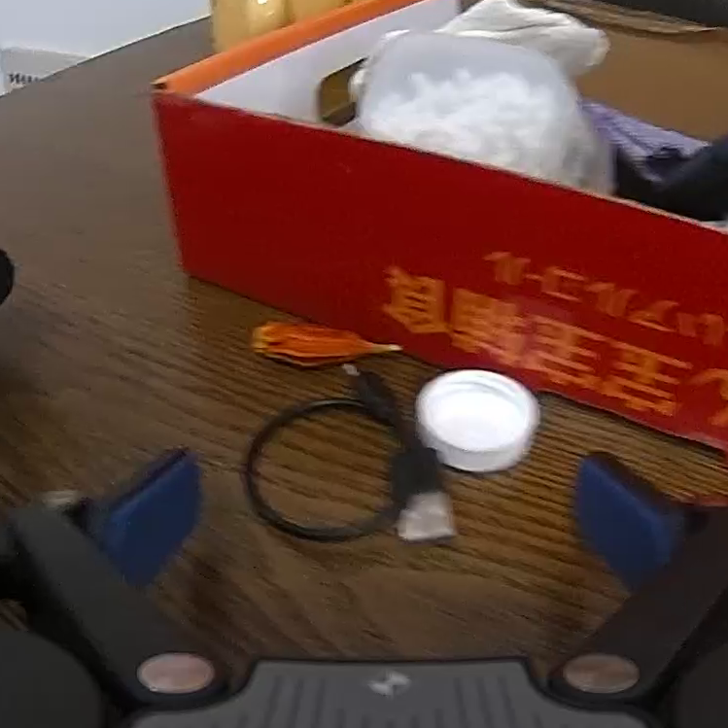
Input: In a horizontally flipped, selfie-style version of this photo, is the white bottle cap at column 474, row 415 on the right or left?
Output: left
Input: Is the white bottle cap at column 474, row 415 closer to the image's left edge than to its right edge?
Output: no
